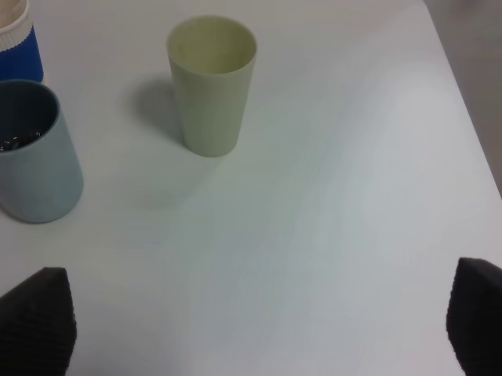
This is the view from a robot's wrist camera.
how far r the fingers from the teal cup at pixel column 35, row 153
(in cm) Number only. 25.4
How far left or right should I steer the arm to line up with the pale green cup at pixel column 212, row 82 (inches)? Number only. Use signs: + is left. 1.2
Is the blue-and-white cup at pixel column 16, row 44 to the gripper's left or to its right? left
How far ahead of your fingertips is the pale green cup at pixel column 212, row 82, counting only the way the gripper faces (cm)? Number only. 25.9
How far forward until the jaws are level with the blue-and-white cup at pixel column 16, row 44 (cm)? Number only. 33.5
